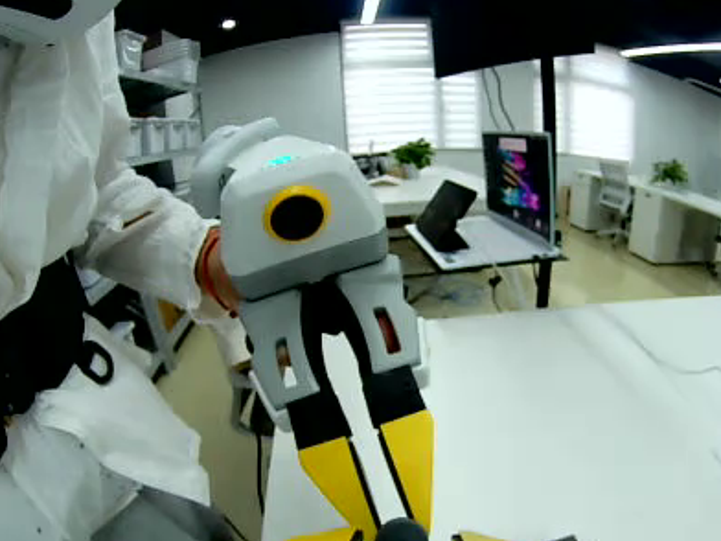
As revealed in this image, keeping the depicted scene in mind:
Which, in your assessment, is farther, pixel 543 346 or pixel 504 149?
pixel 504 149

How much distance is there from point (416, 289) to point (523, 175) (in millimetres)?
1976

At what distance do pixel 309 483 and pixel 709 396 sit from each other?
1.985 feet

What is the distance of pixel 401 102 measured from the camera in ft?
13.81

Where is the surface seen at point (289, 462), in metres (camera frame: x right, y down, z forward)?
(-0.088, 0.223, 0.416)

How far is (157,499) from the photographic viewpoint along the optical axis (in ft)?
0.83

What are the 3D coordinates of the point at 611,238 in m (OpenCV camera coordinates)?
(2.730, -0.472, 3.675)

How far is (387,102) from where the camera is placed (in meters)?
4.21

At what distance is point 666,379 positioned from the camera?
46.2 cm

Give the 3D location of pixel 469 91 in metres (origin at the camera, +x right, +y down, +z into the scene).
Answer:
(1.216, -2.174, 4.161)

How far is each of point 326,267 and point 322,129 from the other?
4403 mm

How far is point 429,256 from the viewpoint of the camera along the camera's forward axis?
0.80 m

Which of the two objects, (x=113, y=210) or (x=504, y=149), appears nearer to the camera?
(x=113, y=210)

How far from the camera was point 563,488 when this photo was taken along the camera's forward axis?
0.33m

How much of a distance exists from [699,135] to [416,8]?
4.20 metres

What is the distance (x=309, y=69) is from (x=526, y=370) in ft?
14.32

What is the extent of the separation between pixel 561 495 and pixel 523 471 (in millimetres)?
54

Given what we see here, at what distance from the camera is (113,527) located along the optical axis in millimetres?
200

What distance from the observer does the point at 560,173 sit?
4.25 meters

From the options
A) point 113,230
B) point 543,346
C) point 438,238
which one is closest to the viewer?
point 113,230

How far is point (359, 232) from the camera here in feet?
0.58

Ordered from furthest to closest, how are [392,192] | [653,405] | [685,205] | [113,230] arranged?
[685,205] → [392,192] → [653,405] → [113,230]
